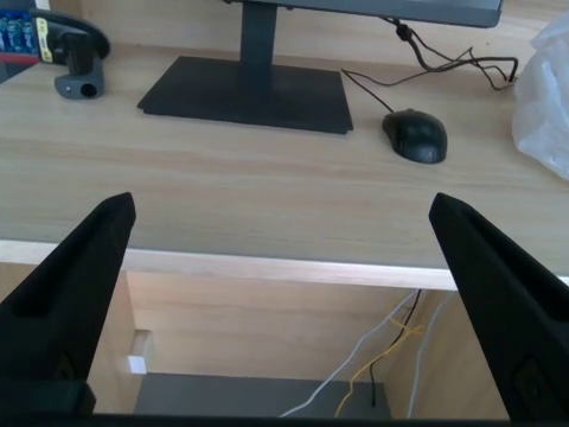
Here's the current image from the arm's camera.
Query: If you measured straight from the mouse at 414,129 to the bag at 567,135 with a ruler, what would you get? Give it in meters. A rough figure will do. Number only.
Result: 0.13
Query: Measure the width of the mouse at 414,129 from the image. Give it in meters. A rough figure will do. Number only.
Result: 0.06
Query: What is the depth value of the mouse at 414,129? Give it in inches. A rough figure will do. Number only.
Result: 15
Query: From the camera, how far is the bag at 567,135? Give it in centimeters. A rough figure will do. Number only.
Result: 35
